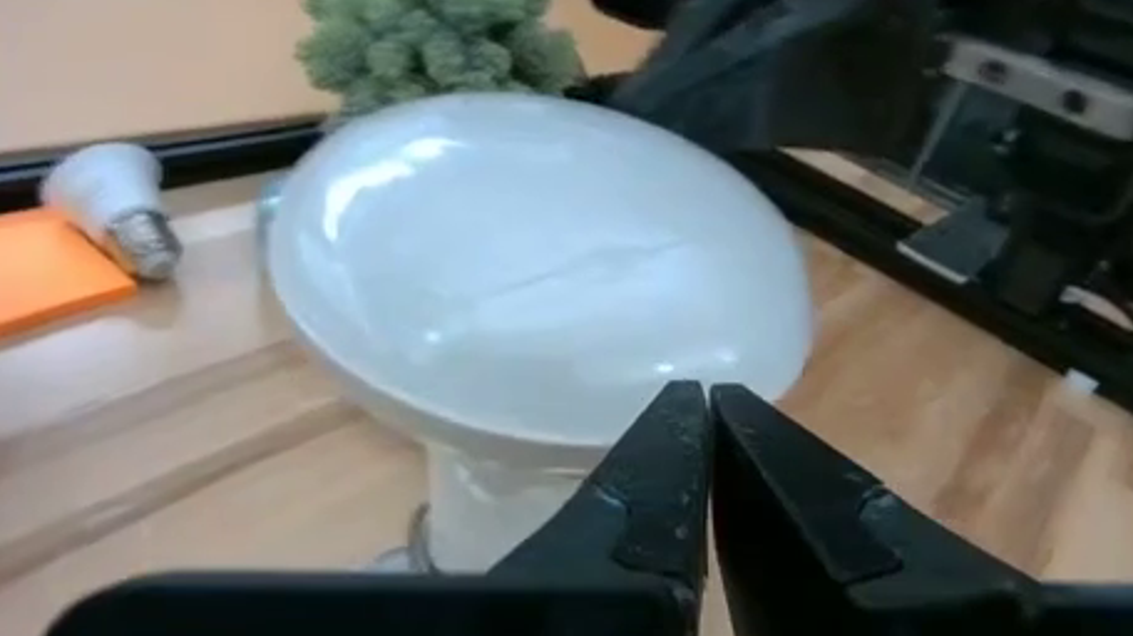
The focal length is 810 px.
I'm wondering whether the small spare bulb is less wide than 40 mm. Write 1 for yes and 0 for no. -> 0
